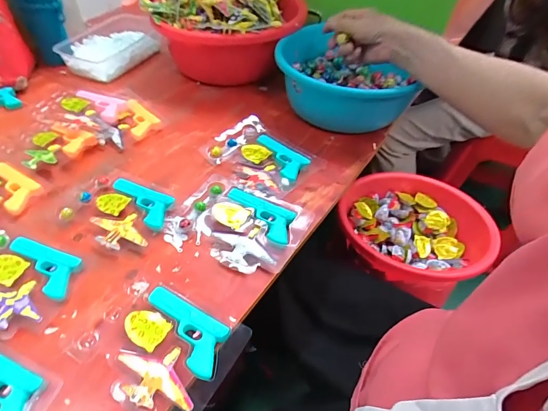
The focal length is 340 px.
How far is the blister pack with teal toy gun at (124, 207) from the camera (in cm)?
50.7
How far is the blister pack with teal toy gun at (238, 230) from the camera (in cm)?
48.9
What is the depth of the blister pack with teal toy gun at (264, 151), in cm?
56.4
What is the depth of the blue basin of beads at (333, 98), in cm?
62.6
